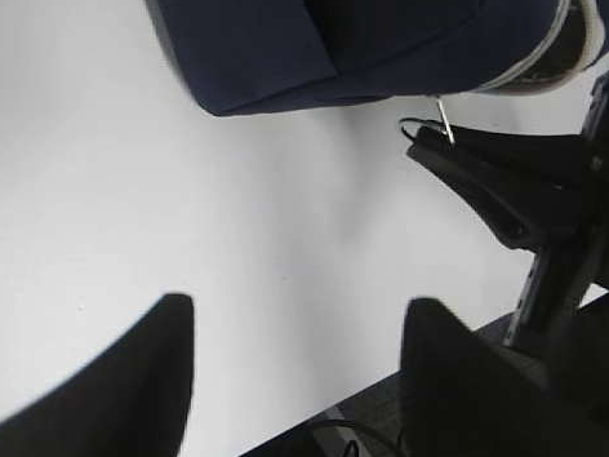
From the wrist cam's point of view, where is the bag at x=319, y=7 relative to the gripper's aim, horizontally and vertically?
0.7 centimetres right, 5.2 centimetres up
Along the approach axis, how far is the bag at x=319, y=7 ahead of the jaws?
14.0 centimetres
